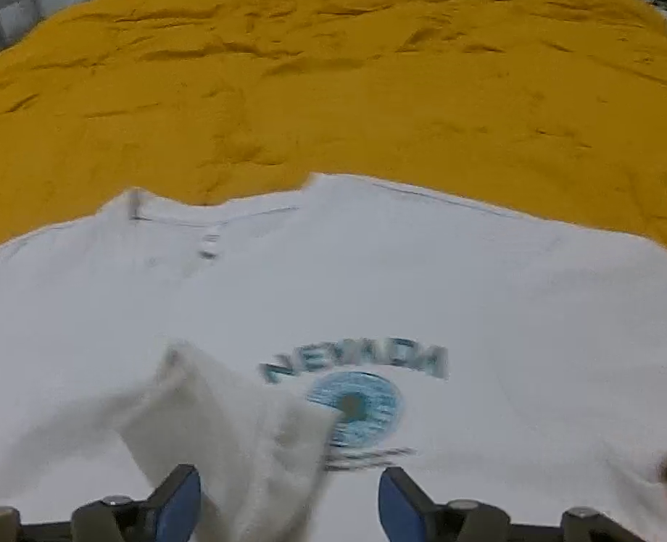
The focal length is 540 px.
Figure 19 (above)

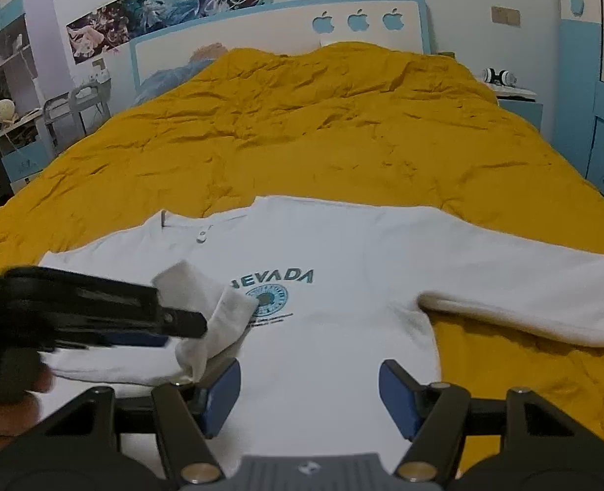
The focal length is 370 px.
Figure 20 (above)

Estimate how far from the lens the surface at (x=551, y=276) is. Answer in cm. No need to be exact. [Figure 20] Around 28 centimeters.
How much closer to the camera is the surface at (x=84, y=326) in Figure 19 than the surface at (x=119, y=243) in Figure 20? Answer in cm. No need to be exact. 18 centimeters.
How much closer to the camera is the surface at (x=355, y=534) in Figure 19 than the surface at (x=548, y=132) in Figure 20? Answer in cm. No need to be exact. 145 centimeters.
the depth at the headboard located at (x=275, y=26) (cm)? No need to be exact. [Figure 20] Around 156 centimeters.
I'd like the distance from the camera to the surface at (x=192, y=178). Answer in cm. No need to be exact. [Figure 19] Around 47 centimeters.
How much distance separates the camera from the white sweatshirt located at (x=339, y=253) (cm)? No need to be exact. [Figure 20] Around 38 centimeters.
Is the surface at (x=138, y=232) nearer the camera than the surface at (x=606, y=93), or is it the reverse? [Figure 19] The surface at (x=138, y=232).
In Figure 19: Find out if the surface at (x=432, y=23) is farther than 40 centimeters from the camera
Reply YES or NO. YES.
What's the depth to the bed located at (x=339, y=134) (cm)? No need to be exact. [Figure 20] Around 78 centimeters.
